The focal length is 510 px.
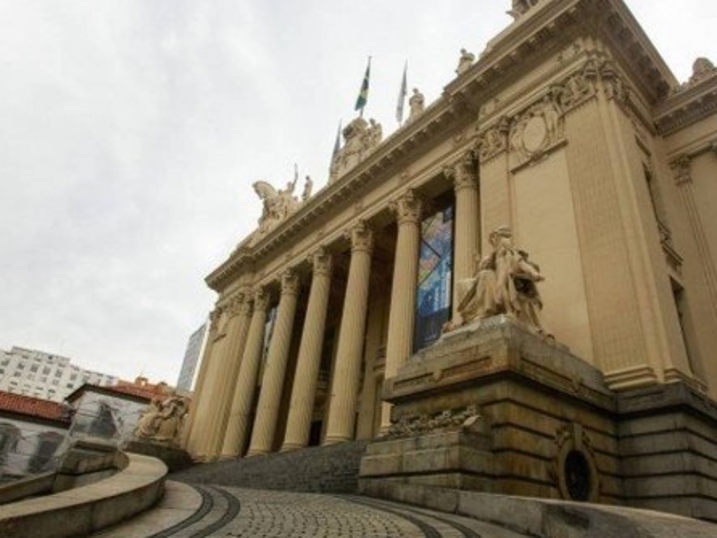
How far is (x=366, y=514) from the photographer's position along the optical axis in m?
5.75

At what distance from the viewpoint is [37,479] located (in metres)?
9.41

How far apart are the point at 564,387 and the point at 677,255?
716 cm

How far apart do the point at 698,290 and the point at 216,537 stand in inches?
530

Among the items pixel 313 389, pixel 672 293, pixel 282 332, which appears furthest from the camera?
pixel 282 332

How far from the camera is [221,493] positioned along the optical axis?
8099 mm

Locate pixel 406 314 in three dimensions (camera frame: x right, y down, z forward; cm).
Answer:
(159, 148, 1647)

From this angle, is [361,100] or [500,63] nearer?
[500,63]

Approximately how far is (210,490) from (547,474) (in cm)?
536

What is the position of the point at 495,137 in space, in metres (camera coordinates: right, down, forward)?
(4.16, -3.97, 15.25)

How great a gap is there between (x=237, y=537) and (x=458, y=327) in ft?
19.4

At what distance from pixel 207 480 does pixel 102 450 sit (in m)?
5.84

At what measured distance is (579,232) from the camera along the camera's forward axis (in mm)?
11797

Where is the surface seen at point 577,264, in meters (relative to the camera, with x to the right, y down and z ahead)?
(5.11, -0.09, 11.52)

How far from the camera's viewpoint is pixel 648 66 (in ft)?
49.4

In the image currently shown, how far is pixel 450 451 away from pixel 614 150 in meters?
8.86

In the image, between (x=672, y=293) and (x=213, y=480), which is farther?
(x=213, y=480)

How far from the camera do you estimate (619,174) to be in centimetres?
1166

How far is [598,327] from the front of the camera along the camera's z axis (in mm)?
10507

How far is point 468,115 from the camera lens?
17.3 metres

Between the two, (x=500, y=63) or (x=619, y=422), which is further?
(x=500, y=63)

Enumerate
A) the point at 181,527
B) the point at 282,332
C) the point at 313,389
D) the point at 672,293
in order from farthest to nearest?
1. the point at 282,332
2. the point at 313,389
3. the point at 672,293
4. the point at 181,527

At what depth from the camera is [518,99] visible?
1510 cm
